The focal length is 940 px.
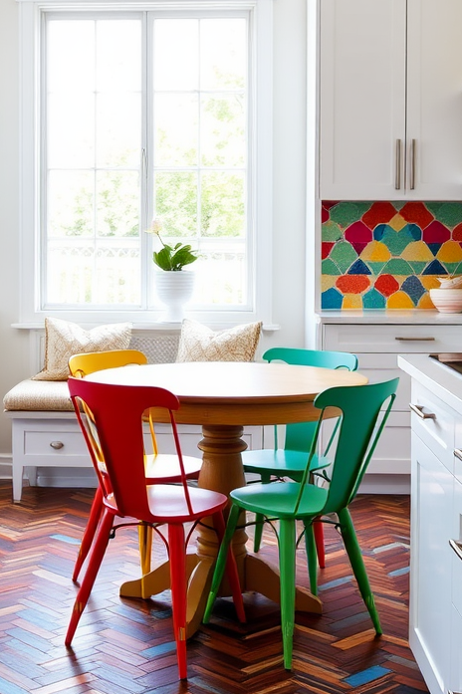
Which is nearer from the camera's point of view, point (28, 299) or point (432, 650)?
point (432, 650)

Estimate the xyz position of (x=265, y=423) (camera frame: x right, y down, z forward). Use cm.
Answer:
(10, 22, 279)

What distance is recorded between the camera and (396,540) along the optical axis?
4016mm

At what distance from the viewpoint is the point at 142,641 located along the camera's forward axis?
292 cm

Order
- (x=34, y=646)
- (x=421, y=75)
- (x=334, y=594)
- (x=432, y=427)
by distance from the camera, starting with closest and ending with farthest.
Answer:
(x=432, y=427), (x=34, y=646), (x=334, y=594), (x=421, y=75)

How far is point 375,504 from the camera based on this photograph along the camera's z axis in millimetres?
4598

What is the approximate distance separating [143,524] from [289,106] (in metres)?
2.81

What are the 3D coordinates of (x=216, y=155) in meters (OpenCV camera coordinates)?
(-0.08, -1.03, 5.03)

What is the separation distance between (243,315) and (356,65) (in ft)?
4.54

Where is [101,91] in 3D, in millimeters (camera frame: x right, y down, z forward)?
(-708, -1393, 5006)

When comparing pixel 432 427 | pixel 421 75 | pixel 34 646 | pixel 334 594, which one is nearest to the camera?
pixel 432 427

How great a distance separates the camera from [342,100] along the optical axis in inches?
179

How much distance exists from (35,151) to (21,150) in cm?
7

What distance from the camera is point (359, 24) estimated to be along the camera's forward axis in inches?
178

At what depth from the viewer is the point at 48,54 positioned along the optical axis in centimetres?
499

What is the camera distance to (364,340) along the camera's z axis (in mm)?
4541

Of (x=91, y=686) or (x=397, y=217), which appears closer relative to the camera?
(x=91, y=686)

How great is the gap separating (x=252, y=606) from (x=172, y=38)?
10.2 feet

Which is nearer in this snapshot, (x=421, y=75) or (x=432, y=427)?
(x=432, y=427)

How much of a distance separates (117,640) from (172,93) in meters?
3.09

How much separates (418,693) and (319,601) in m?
0.60

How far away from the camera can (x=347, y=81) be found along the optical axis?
454 cm

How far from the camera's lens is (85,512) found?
4359 millimetres
